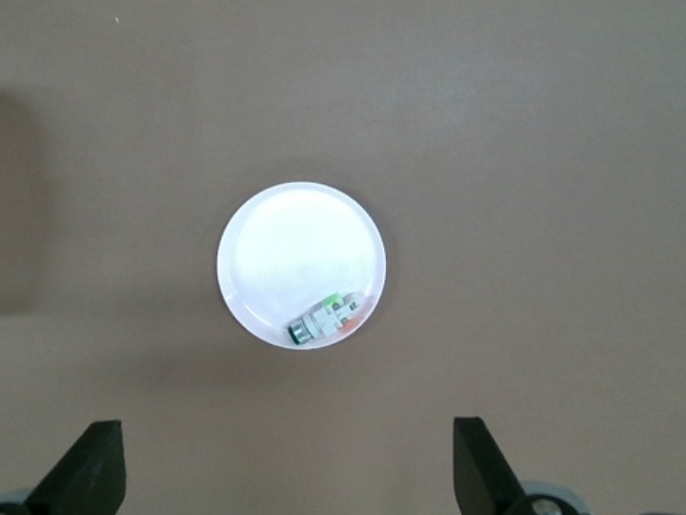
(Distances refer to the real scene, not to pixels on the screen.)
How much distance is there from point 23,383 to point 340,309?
376mm

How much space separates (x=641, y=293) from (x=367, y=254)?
314 millimetres

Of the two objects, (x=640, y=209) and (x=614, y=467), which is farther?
(x=614, y=467)

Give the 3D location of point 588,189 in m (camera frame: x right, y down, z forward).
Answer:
(0.272, -0.076, 0.627)

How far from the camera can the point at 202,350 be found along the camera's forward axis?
25.25 inches

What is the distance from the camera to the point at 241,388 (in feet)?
2.128

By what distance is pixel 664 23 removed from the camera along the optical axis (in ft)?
1.977

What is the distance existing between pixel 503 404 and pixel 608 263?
199mm

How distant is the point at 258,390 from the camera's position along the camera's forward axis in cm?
65.0

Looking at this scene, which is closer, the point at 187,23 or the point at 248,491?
the point at 187,23

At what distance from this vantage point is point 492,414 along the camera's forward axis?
0.661 metres

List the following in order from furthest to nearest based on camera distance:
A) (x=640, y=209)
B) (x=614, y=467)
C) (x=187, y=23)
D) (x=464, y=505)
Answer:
1. (x=614, y=467)
2. (x=640, y=209)
3. (x=187, y=23)
4. (x=464, y=505)

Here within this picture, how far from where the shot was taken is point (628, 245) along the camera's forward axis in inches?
25.09

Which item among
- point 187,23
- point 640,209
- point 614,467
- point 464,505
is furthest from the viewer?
point 614,467

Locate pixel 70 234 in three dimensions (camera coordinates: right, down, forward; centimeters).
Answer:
(-30.7, -2.6, 61.8)

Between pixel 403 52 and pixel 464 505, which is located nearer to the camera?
pixel 464 505

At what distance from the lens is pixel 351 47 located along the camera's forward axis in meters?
0.597

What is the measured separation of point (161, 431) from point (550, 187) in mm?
522

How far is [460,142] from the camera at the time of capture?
61.6 cm

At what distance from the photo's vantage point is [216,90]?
60.0 centimetres

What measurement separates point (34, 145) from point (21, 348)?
233mm

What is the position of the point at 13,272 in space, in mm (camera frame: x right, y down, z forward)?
(-373, 16, 623)

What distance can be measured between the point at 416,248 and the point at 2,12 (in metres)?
0.524
